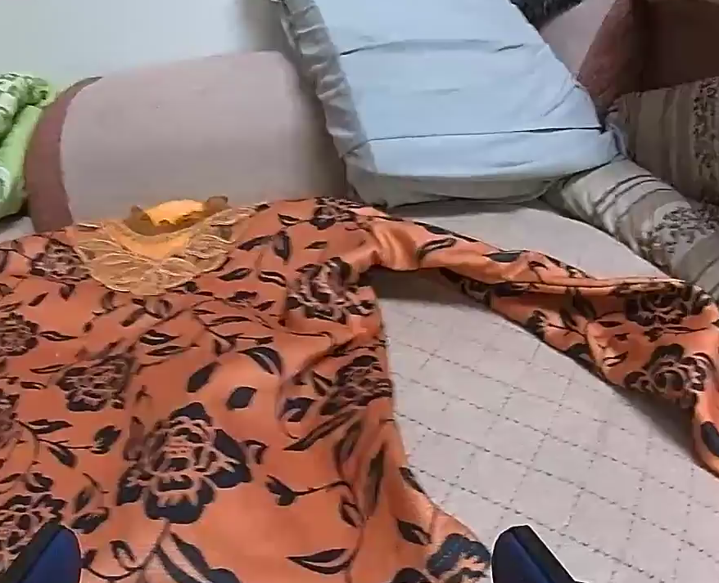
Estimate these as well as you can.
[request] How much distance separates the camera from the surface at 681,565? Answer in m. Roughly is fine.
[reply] About 0.21 m.
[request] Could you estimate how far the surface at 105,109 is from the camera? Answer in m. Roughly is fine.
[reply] About 0.65 m.
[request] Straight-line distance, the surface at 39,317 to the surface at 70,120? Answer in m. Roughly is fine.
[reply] About 0.41 m.
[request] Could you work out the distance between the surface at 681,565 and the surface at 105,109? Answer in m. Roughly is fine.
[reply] About 0.82 m.
